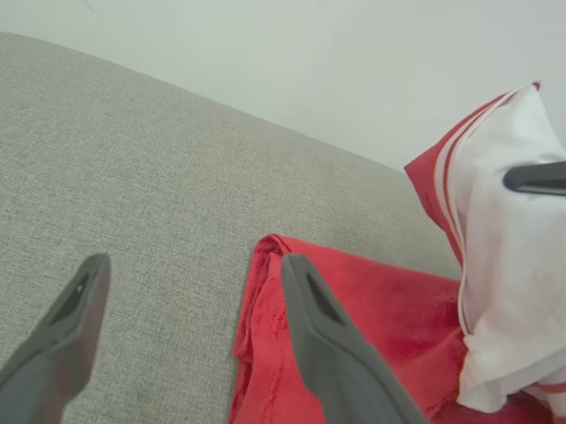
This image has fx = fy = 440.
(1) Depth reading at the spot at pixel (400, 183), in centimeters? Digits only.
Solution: 46
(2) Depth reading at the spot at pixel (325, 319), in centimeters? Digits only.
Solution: 8
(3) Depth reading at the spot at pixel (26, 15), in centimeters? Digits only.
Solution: 55
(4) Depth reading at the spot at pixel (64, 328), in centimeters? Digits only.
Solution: 7
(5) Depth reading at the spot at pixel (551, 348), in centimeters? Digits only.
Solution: 18
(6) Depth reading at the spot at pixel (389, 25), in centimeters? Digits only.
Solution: 60
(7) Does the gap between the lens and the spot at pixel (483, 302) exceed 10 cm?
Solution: Yes.
